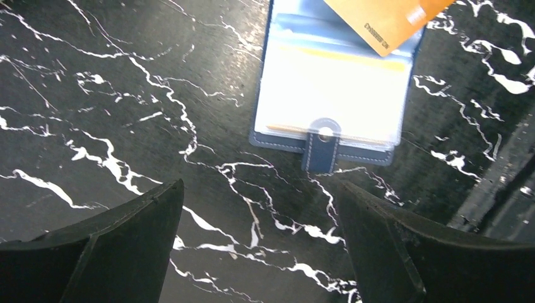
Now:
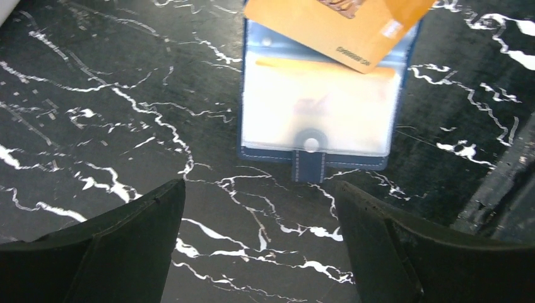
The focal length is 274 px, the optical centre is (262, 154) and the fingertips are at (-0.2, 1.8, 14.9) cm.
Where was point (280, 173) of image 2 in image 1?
[282, 164]
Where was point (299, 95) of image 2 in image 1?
[317, 82]
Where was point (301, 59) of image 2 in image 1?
[321, 45]
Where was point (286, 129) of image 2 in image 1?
[301, 115]
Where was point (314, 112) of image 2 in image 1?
[330, 101]
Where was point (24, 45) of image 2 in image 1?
[48, 2]
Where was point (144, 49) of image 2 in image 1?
[169, 25]
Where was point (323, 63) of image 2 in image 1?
[341, 51]
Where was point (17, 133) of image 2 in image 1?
[15, 90]
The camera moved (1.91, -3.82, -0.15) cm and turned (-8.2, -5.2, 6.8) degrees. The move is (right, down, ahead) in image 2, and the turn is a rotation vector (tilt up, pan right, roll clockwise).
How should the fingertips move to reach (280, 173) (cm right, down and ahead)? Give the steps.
Same point in image 1: (282, 164)
Lens distortion: small
Corrected for the turn = (282, 164) rotated by (8.2, 5.2, -6.8) degrees = (306, 121)
Disparity in y = 121 - 173 = -52 px
Pixels from centre = 121 - 154 = -33 px
Depth = (focal length * move down - pixels from centre * move ahead) / disparity = (274 * (-3.82) - (-33) * (-0.15)) / (-52) = (-1046.68 - 4.95) / (-52) = -1051.63 / (-52) = 20.2 cm
Right of the camera = (x - centre x) * depth / focal length = (280 - 262) * 20.2 / 274 = 1.3 cm
Down from the camera = (y - centre y) * depth / focal length = (173 - 154) * 20.2 / 274 = 1.4 cm
From the fingertips = (right, down, depth) - fingertips = (1.3, 1.4, 20.2) - (-0.2, 1.8, 14.9) = (1.5, -0.4, 5.3) cm
If I closed now, would that point be between the fingertips? no
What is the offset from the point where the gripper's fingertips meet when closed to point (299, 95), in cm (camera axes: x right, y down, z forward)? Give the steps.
Same point in image 1: (317, 82)
Lens distortion: small
Corrected for the turn = (317, 82) rotated by (8.2, 5.2, -6.8) degrees = (335, 28)
Disparity in y = 28 - 95 = -67 px
Pixels from centre = 28 - 154 = -126 px
Depth = (focal length * move down - pixels from centre * move ahead) / disparity = (274 * (-3.82) - (-126) * (-0.15)) / (-67) = (-1046.68 - 18.9) / (-67) = -1065.58 / (-67) = 15.9 cm
Right of the camera = (x - centre x) * depth / focal length = (299 - 262) * 15.9 / 274 = 2.1 cm
Down from the camera = (y - centre y) * depth / focal length = (95 - 154) * 15.9 / 274 = -3.4 cm
From the fingertips = (right, down, depth) - fingertips = (2.1, -3.4, 15.9) - (-0.2, 1.8, 14.9) = (2.3, -5.2, 1.0) cm
If I closed now, would that point be between the fingertips? no
